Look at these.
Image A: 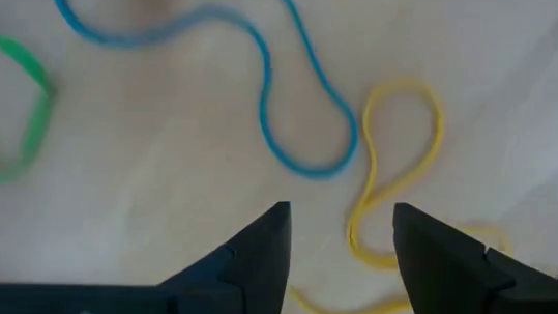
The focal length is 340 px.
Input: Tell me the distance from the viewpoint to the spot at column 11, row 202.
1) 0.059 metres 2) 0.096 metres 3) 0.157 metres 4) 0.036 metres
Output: 3)
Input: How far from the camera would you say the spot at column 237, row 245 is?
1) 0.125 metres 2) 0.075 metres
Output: 2)
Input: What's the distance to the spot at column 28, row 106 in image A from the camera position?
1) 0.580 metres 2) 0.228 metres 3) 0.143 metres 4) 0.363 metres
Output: 3)
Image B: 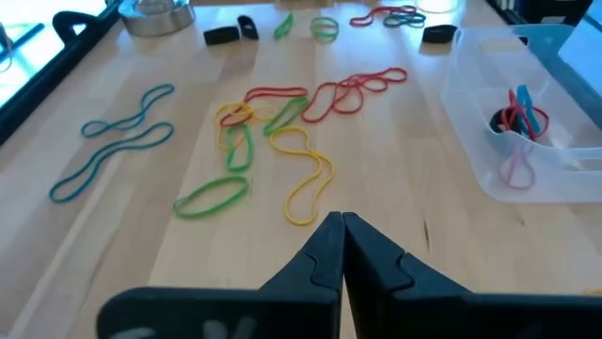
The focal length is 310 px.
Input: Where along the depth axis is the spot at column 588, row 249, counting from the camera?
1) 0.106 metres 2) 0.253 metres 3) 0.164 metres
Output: 2)
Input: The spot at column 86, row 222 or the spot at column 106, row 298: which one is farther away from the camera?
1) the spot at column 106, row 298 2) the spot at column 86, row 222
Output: 2)
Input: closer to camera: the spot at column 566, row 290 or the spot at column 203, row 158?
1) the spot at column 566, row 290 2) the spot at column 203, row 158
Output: 1)
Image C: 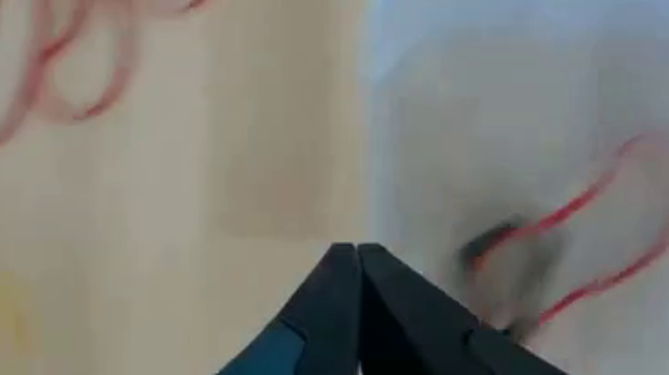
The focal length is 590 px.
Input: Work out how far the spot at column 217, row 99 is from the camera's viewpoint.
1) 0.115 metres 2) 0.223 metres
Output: 2)
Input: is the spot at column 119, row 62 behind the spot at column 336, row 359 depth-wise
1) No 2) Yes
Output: 2)
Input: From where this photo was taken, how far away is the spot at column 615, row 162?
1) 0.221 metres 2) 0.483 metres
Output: 1)
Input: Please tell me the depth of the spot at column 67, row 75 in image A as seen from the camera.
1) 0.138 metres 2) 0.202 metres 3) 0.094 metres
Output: 1)
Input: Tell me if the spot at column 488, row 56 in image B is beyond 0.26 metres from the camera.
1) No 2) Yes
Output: 2)
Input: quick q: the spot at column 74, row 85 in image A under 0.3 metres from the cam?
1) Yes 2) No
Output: 1)
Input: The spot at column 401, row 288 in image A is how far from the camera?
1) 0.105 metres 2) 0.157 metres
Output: 2)
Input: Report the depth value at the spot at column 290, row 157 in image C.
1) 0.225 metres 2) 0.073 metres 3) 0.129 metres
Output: 1)
